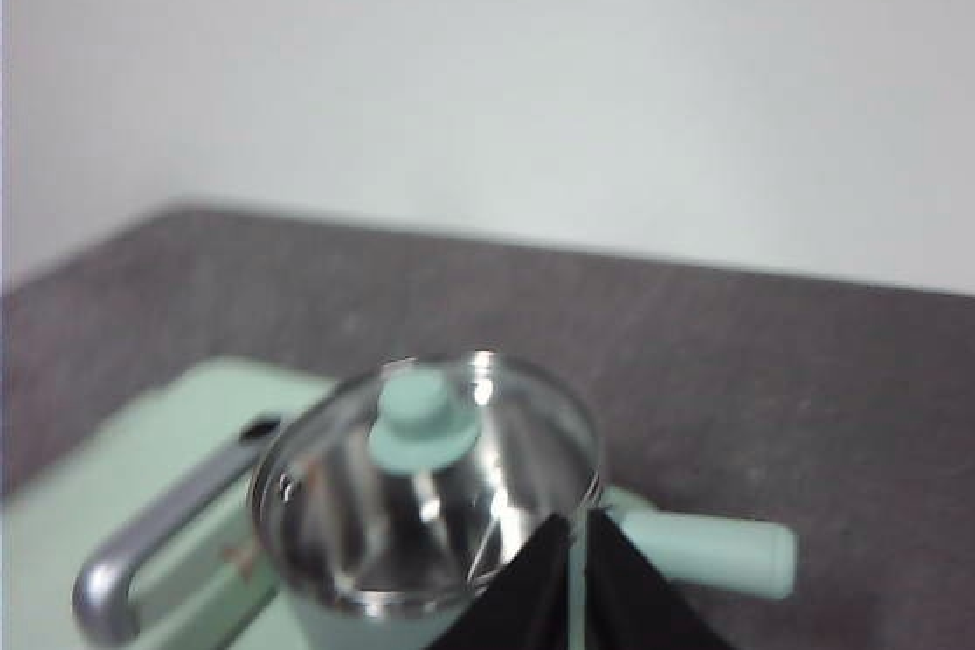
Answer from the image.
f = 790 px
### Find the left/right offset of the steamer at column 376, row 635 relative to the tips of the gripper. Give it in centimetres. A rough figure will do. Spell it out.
left: eight centimetres

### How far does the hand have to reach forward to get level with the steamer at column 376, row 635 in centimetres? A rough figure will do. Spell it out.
fourteen centimetres

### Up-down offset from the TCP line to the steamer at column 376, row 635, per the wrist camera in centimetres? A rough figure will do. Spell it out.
down: fourteen centimetres

